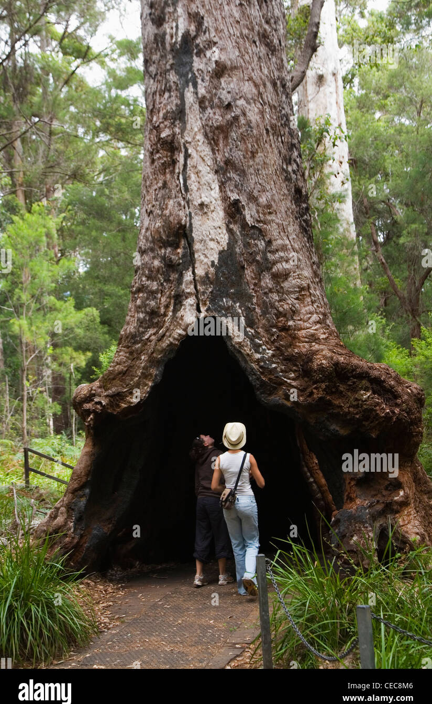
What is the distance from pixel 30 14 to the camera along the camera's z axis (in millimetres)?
19821

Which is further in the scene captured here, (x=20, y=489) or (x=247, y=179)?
(x=20, y=489)

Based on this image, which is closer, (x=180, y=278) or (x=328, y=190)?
(x=180, y=278)

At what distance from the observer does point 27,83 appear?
75.0ft

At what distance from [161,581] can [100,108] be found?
19455 millimetres

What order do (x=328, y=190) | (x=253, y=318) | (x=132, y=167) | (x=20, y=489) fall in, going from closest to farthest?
(x=253, y=318), (x=20, y=489), (x=328, y=190), (x=132, y=167)

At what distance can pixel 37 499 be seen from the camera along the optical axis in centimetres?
1124

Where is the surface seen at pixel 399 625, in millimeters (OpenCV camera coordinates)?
(1206, 1794, 4310)

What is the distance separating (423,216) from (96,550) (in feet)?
56.2

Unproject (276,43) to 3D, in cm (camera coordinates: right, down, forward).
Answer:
(78, -395, 843)

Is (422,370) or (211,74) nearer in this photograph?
(211,74)

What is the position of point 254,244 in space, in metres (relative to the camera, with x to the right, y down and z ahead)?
(0.43, -1.22, 7.42)

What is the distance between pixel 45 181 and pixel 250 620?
72.9ft

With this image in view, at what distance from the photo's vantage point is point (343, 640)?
4525mm

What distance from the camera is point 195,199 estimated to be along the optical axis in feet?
24.6

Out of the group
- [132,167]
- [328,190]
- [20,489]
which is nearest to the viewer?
[20,489]

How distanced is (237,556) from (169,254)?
340 centimetres

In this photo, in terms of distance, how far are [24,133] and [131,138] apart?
4.98 m

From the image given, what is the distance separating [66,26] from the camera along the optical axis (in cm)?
2477

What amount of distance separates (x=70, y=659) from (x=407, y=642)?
2731 millimetres

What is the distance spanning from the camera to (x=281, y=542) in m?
9.67

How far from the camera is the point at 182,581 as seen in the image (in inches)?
307

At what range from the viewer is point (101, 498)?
759cm
